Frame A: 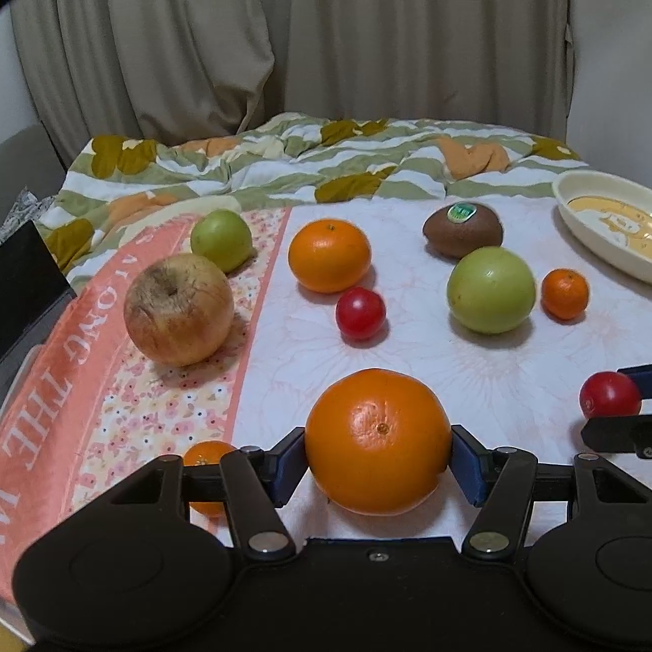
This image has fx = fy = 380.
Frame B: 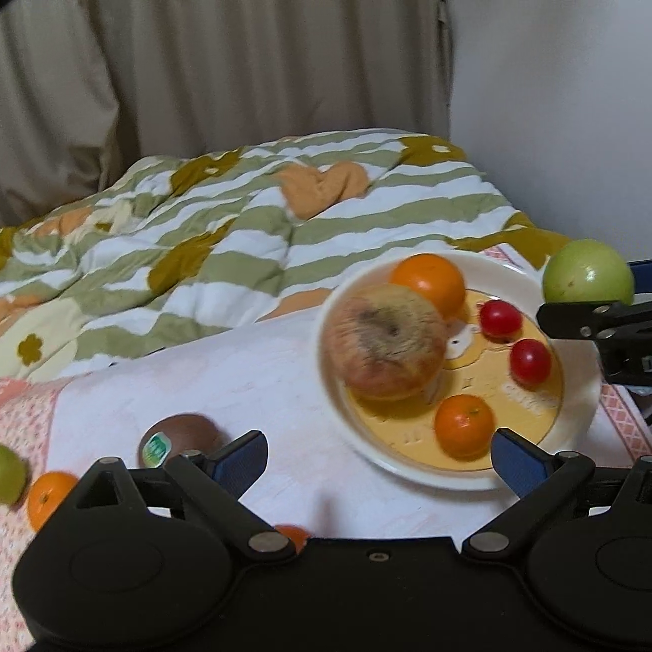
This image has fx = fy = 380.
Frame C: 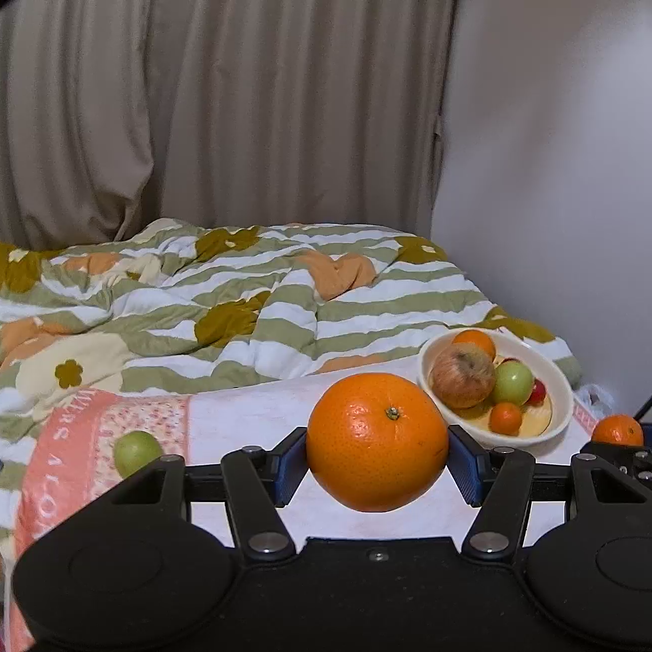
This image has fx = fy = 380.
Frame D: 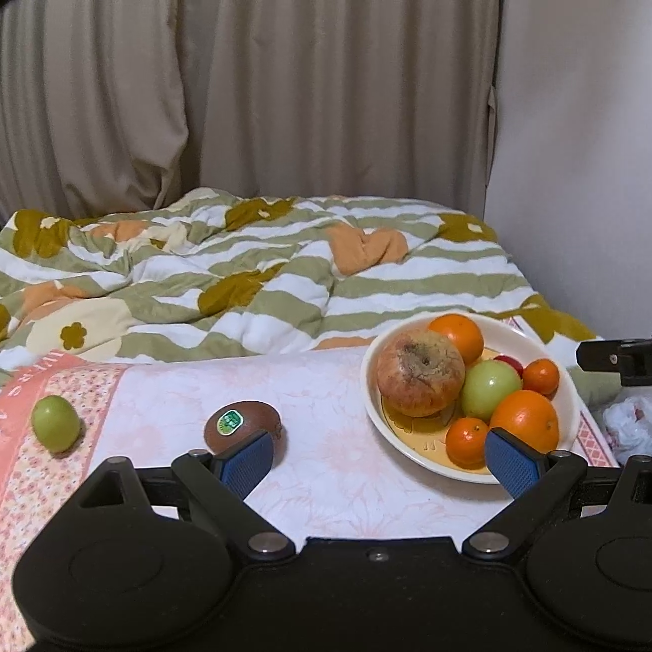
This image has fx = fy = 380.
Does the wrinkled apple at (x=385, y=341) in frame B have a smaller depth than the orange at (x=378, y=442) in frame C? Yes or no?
No
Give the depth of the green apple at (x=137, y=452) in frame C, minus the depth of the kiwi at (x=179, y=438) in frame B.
7.8 cm
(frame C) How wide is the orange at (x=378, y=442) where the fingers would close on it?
Roughly 5.2 cm
